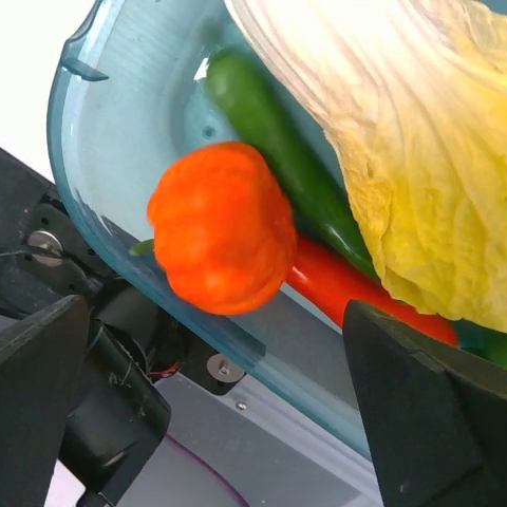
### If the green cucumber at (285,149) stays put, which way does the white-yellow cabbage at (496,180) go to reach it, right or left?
left

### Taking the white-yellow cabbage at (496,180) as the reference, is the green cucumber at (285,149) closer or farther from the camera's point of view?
farther

